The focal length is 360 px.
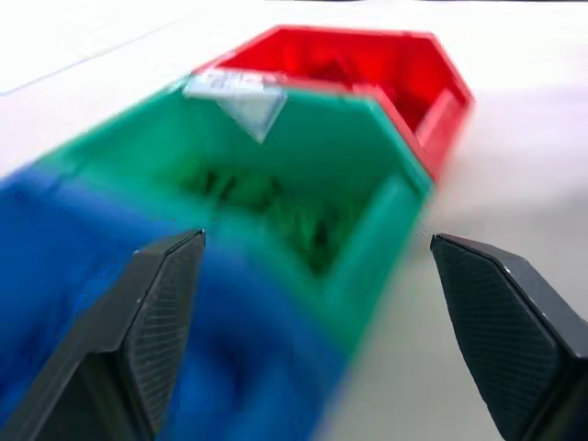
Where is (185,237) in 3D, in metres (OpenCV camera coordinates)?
(-0.028, 0.004, 0.092)

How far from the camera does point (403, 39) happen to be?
283mm

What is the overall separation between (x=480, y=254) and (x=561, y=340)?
25mm

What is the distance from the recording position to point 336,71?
319 mm

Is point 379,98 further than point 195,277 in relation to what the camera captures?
Yes

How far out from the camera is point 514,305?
0.066 m

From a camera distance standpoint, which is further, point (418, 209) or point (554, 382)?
point (418, 209)

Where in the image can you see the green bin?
[304, 119]

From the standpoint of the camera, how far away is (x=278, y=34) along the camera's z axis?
0.317 metres

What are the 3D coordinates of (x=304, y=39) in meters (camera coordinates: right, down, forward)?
(0.009, -0.162, 0.317)

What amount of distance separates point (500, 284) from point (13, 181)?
186mm

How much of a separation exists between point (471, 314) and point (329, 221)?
0.146 metres

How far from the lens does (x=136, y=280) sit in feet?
0.223

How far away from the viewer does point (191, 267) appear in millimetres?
88

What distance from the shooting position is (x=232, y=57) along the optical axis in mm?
283

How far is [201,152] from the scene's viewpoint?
26.5cm

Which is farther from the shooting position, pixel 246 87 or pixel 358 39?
pixel 358 39

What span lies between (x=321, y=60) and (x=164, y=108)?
15.4 cm
